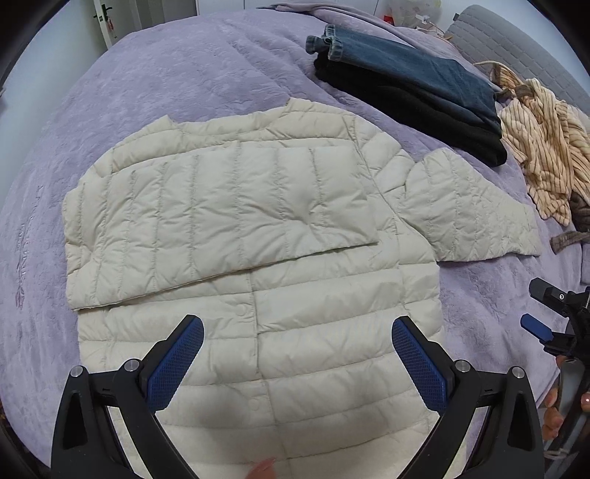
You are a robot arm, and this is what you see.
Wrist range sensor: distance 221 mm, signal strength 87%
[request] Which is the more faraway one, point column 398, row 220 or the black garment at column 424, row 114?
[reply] the black garment at column 424, row 114
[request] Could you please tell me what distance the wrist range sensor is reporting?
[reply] The wrist range sensor is reporting a distance of 221 mm.
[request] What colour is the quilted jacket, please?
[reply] The quilted jacket is cream.
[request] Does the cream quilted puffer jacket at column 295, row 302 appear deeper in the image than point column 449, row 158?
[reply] no
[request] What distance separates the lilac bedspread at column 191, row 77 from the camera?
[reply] 31.7 centimeters
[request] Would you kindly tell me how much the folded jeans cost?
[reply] The photo can't show their price.
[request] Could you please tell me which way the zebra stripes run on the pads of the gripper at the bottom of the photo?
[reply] The gripper's pads don't have zebra stripes; they are plain blue.
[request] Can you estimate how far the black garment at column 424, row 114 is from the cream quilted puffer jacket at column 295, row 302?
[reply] 38.0 centimeters
